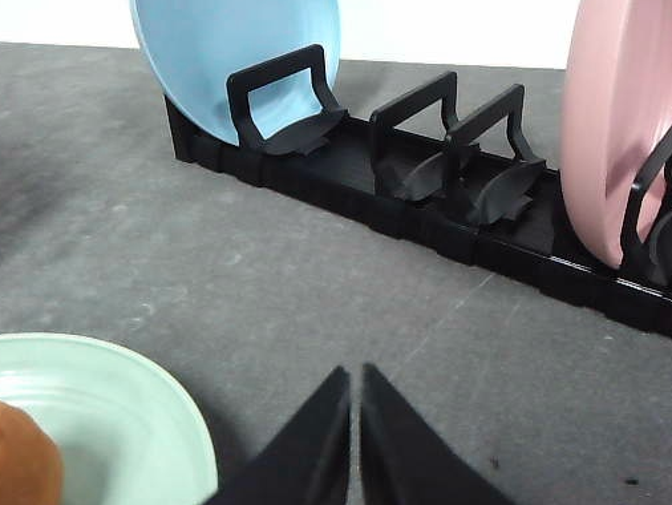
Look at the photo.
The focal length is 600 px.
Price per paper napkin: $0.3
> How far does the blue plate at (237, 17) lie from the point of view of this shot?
Approximately 18.5 inches.
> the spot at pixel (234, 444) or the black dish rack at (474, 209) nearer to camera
The spot at pixel (234, 444) is nearer the lens.
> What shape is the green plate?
round
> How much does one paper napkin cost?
One paper napkin costs $0.3.
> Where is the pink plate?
The pink plate is standing in the black rack.
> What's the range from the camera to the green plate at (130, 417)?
Depth: 10.2 inches.
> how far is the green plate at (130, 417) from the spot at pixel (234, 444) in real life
I'd say 1.8 inches.
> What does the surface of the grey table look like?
mottled, with faint scratches
